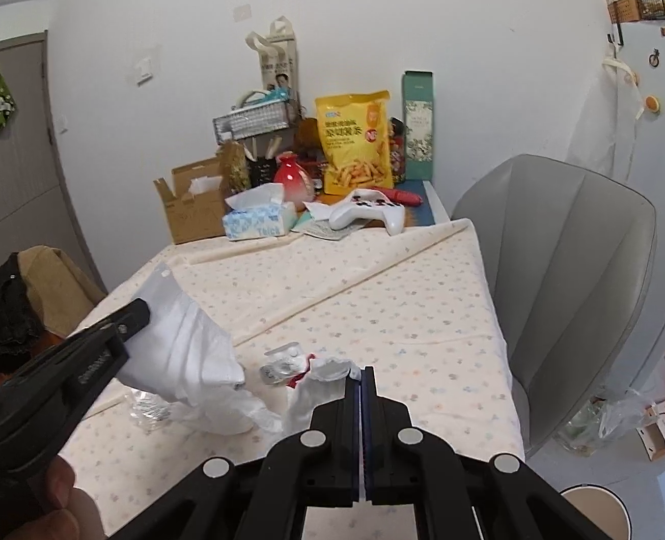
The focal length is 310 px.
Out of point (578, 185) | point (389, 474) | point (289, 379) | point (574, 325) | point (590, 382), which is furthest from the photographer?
point (578, 185)

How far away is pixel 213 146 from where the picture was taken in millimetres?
1054

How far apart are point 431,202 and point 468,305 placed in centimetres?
42.6

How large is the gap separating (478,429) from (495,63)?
103.9 centimetres

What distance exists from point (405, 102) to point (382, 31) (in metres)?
0.269

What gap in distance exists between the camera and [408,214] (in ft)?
2.232

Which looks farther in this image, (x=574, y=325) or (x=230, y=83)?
(x=230, y=83)

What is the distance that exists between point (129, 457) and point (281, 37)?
1.097 m

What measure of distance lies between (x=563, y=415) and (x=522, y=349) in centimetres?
20.8

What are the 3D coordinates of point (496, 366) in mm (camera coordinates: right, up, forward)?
(171, -99, 284)

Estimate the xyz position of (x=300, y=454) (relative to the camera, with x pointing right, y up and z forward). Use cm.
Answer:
(-0.9, -4.6, 6.8)

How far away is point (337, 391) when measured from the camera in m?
0.119

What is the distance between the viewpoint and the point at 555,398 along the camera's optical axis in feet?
1.369

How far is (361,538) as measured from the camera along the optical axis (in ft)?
0.533

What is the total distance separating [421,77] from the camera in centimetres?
77.1

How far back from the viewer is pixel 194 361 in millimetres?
191

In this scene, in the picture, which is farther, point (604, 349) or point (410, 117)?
point (410, 117)

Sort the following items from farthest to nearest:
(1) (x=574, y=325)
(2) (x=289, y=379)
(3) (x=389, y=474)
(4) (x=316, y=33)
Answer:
(4) (x=316, y=33)
(1) (x=574, y=325)
(2) (x=289, y=379)
(3) (x=389, y=474)

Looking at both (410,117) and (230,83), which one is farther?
(230,83)

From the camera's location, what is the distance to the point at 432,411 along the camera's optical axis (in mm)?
254

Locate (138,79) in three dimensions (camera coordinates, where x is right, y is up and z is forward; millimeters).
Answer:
(-829, 820, 952)

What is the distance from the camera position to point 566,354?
423 millimetres

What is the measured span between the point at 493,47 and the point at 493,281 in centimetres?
77.0
